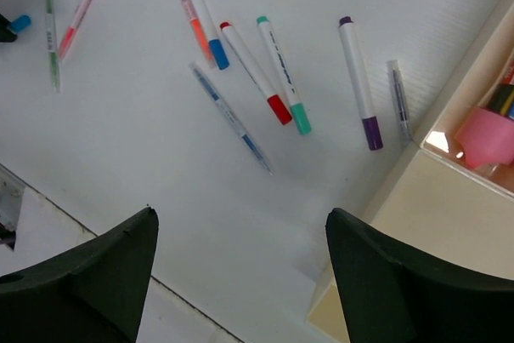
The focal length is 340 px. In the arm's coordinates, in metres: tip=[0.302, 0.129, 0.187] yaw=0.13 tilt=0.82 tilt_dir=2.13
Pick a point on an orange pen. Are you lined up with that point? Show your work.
Orange pen: at (186, 1)
Where the gripper would land if it went straight down: (326, 163)
Offset right in the image ≈ -0.150 m
Offset up in the image ≈ 0.171 m
Image right, in the arm's axes = (cos(yaw), sin(yaw)) = (cos(0.13), sin(0.13)) = (0.992, 0.130)
Image up, in the arm's axes = (-sin(yaw), cos(yaw)) = (-0.130, 0.992)
Move = offset right × image right + offset up × image up = -0.150 × (0.992, 0.130) + 0.171 × (-0.130, 0.992) = (-0.171, 0.150) m
New position = tip + move = (0.302, 0.129) + (-0.171, 0.150) = (0.131, 0.279) m
Distance to move = √((-0.171)² + 0.150²) = 0.227 m
Lined up (within 0.02 m)? 0.227 ≥ 0.02, so no
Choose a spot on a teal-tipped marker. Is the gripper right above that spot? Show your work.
Teal-tipped marker: at (263, 24)
Where the gripper would land if it went straight down: (326, 163)
Offset right in the image ≈ -0.062 m
Offset up in the image ≈ 0.136 m
Image right, in the arm's axes = (cos(yaw), sin(yaw)) = (cos(0.13), sin(0.13)) = (0.992, 0.130)
Image up, in the arm's axes = (-sin(yaw), cos(yaw)) = (-0.130, 0.992)
Move = offset right × image right + offset up × image up = -0.062 × (0.992, 0.130) + 0.136 × (-0.130, 0.992) = (-0.079, 0.127) m
New position = tip + move = (0.302, 0.129) + (-0.079, 0.127) = (0.223, 0.256) m
Distance to move = √((-0.079)² + 0.127²) = 0.150 m
Lined up (within 0.02 m)? 0.150 ≥ 0.02, so no
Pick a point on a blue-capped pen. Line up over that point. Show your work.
Blue-capped pen: at (203, 79)
Where the gripper would land if it went straight down: (326, 163)
Offset right in the image ≈ -0.134 m
Offset up in the image ≈ 0.088 m
Image right, in the arm's axes = (cos(yaw), sin(yaw)) = (cos(0.13), sin(0.13)) = (0.992, 0.130)
Image up, in the arm's axes = (-sin(yaw), cos(yaw)) = (-0.130, 0.992)
Move = offset right × image right + offset up × image up = -0.134 × (0.992, 0.130) + 0.088 × (-0.130, 0.992) = (-0.144, 0.070) m
New position = tip + move = (0.302, 0.129) + (-0.144, 0.070) = (0.158, 0.199) m
Distance to move = √((-0.144)² + 0.070²) = 0.160 m
Already lined up (within 0.02 m)? 0.160 ≥ 0.02, so no
